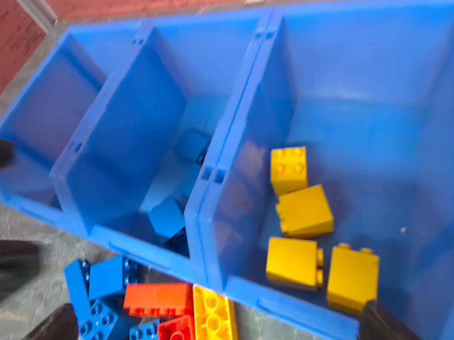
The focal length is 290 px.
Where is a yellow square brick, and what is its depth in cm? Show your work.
Pixel: (288, 160)
Opposite edges: (270, 172), (306, 170)
Apparent size = sqrt((306 - 270)^2 + (172 - 170)^2) = 36 px
Real size ≈ 3.1 cm
Depth = focal length * real size / apparent size = 290 * 3.1 / 36 = 25.0 cm
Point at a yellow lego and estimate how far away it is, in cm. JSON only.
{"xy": [214, 313], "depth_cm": 25.2}
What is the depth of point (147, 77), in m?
0.332
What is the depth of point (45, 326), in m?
0.082
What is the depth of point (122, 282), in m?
0.281
